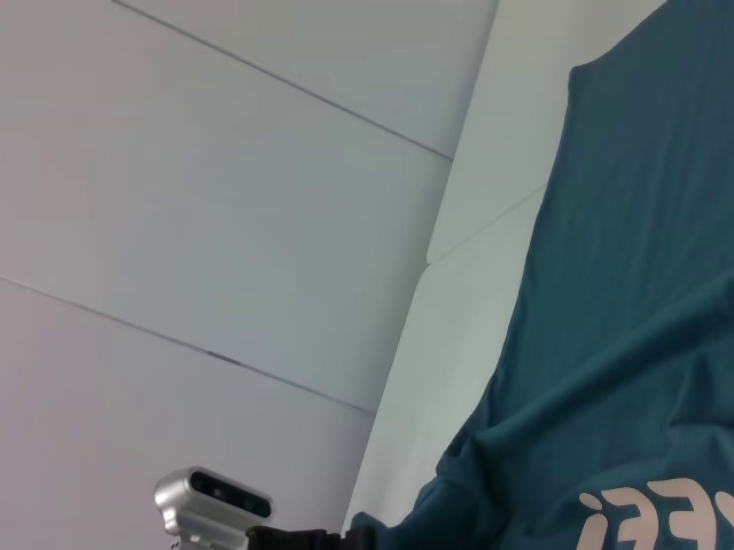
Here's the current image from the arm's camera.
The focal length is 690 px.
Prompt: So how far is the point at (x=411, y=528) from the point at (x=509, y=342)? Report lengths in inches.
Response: 7.3

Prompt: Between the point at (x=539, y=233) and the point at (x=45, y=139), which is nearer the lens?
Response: point at (x=539, y=233)

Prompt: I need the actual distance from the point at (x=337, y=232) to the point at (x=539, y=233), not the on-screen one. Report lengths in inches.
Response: 16.7

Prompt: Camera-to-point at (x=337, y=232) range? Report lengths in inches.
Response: 39.0

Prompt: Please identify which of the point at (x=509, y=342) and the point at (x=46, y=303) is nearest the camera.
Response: point at (x=509, y=342)

